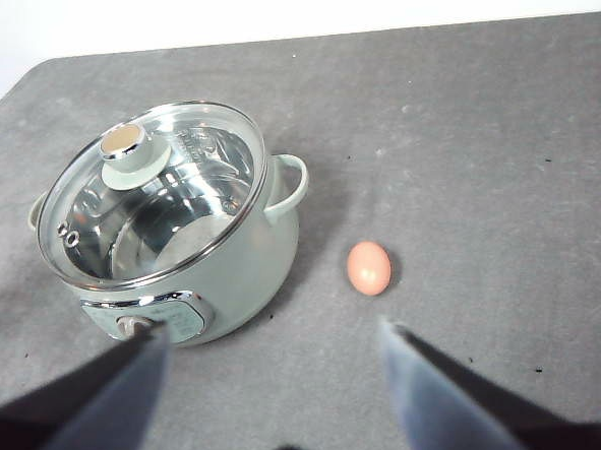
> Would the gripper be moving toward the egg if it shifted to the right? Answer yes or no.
yes
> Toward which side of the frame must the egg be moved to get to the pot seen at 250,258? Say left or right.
left
